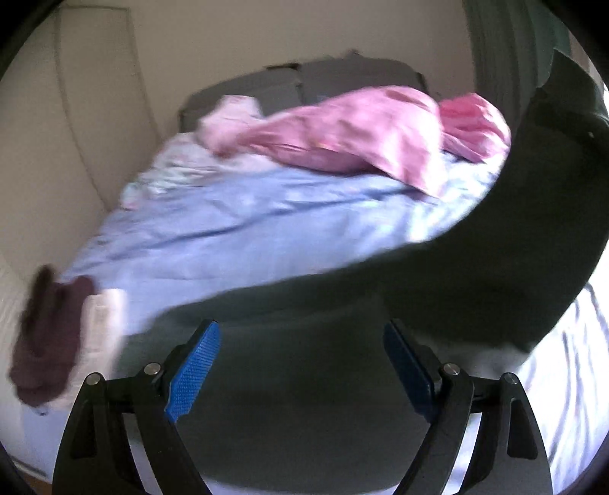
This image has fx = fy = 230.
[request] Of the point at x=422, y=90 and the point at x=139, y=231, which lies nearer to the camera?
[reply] The point at x=139, y=231
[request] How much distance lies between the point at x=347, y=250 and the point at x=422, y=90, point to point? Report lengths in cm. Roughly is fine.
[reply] 172 centimetres
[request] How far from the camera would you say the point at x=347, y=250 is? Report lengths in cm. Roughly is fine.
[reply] 32 centimetres
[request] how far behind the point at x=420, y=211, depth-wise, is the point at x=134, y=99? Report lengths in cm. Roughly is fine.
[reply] 88 centimetres
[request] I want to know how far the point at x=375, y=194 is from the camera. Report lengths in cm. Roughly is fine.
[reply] 42 centimetres
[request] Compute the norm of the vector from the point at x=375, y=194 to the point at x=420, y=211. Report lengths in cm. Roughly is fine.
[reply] 9 centimetres
